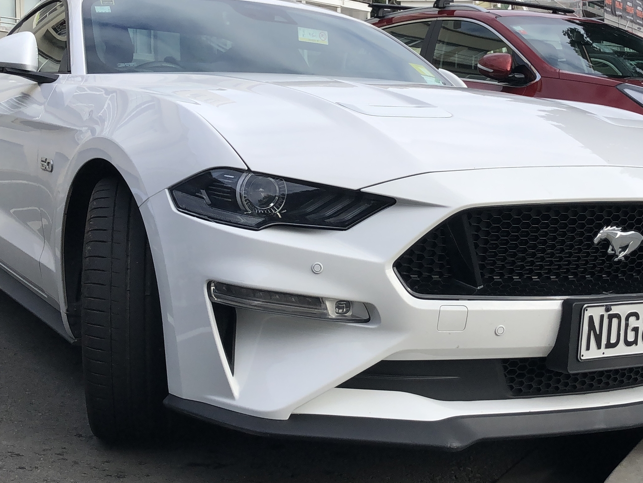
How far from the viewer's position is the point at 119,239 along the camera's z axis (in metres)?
2.82

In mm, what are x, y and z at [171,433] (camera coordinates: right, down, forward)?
(-421, 540, 2984)

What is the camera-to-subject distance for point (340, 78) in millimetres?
3862

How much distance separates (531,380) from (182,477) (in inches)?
39.3

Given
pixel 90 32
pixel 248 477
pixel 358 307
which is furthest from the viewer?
pixel 90 32

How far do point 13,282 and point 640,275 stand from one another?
2483 mm

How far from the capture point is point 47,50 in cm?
426

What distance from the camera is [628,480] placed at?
8.78 ft

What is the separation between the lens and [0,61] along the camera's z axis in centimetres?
385

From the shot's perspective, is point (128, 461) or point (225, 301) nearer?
point (225, 301)

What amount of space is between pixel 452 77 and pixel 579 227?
1.95 meters

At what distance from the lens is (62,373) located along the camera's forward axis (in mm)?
3992

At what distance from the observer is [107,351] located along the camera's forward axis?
2795mm

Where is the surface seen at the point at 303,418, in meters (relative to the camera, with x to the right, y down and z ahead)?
(-0.04, 0.41, 2.48)

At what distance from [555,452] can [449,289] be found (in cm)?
96

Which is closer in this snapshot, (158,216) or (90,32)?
(158,216)

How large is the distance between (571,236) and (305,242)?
28.3 inches

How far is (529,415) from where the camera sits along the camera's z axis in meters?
2.55

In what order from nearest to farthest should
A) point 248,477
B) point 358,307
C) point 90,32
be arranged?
point 358,307, point 248,477, point 90,32

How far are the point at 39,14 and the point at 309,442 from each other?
3.02 m

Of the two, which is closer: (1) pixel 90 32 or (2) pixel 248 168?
(2) pixel 248 168

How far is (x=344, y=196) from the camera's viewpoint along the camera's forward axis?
98.5 inches

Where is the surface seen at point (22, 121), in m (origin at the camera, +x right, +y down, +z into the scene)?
(-1.12, -0.45, 3.92)
